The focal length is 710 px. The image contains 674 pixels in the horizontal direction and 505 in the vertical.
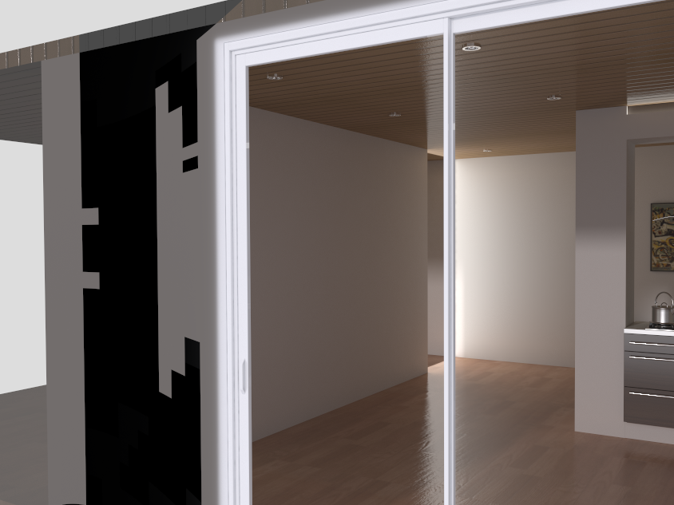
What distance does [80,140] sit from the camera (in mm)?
4008

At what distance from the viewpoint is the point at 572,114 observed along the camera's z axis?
6.10m

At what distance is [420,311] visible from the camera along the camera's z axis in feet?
27.5

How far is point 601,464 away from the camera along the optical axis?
16.7 ft

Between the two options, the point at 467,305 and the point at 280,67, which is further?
the point at 467,305

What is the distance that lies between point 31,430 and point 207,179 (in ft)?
12.4

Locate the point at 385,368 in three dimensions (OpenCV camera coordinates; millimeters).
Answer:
(523, 1252, 7647)

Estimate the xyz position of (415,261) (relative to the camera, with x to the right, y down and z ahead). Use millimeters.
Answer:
(919, 103, 8260)

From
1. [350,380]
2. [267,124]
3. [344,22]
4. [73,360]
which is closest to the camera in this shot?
[344,22]

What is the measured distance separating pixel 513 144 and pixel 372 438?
3957mm

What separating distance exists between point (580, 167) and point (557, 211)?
3103mm

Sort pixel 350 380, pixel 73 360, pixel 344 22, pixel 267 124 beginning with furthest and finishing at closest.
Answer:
1. pixel 350 380
2. pixel 267 124
3. pixel 73 360
4. pixel 344 22

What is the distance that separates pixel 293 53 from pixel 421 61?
123cm

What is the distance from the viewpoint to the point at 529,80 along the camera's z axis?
4.77 metres

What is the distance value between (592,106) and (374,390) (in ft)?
11.7

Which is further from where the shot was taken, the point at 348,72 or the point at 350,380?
the point at 350,380

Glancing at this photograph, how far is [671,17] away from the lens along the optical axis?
338 cm

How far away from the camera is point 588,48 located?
3939mm

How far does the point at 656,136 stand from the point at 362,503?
11.9ft

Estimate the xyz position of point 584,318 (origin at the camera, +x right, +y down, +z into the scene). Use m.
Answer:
(2.07, 0.55, 5.91)

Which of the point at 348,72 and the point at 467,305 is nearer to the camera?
the point at 348,72

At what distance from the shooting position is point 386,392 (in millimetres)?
7481

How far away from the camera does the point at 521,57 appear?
13.6 ft
